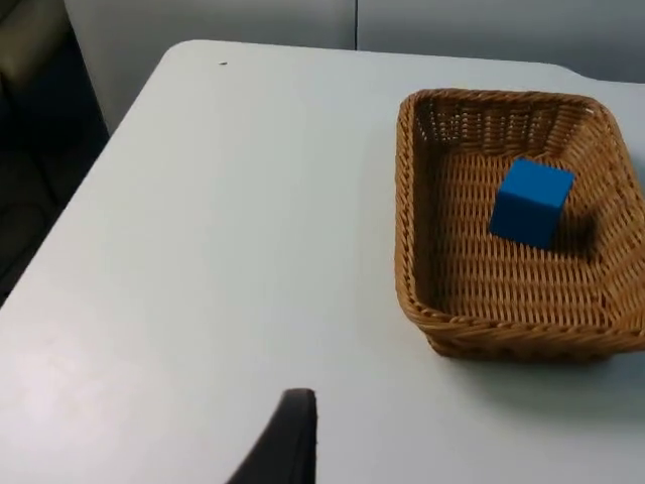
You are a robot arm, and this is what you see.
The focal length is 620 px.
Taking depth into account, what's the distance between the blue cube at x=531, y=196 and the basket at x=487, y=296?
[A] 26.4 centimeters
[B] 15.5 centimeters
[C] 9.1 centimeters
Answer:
[C] 9.1 centimeters
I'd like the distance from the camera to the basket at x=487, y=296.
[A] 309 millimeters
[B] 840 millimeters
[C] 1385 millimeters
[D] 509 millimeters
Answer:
[D] 509 millimeters
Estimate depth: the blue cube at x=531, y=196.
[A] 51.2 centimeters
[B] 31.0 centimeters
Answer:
[A] 51.2 centimeters
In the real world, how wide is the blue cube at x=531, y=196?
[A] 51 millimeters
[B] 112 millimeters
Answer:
[A] 51 millimeters
